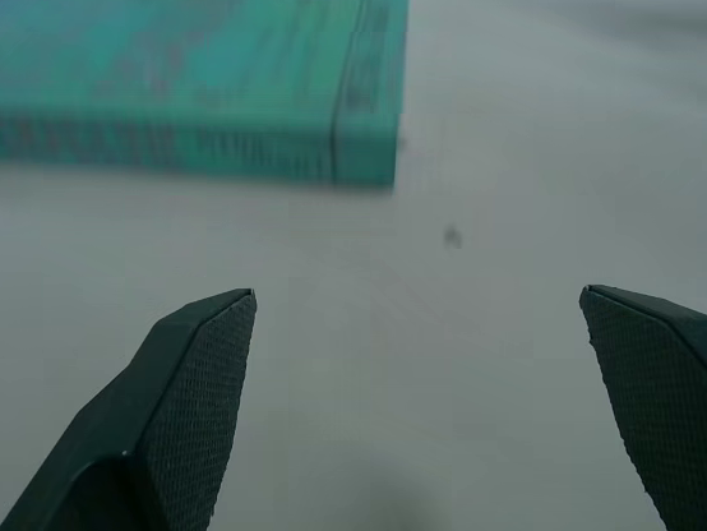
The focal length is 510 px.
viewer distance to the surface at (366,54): 22.7 cm
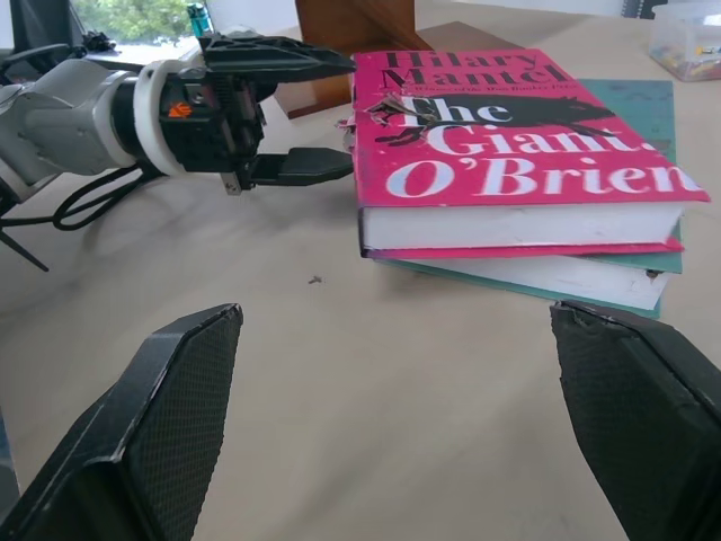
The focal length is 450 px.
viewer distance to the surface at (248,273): 29.4 cm
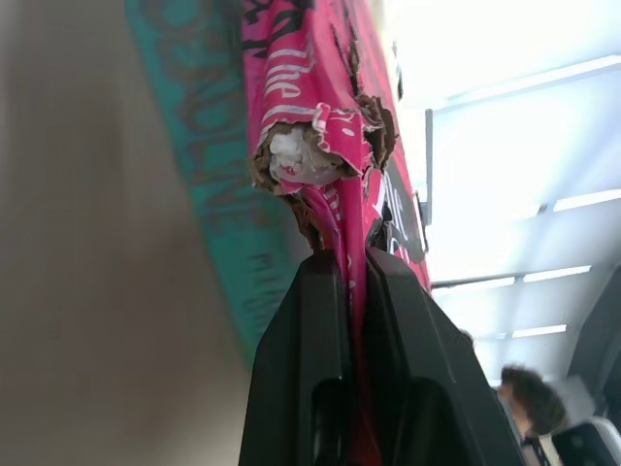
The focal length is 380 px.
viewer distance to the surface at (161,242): 12.9 cm
